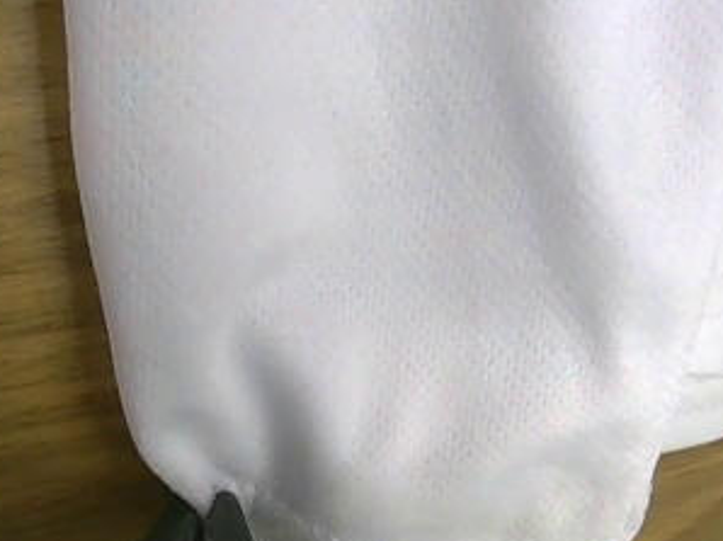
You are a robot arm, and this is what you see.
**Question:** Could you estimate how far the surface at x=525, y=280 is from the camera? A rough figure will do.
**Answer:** 13 centimetres

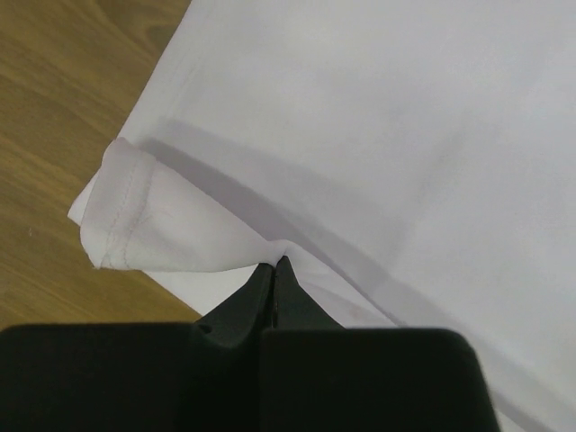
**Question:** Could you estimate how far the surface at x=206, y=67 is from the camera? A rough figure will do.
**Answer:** 17 centimetres

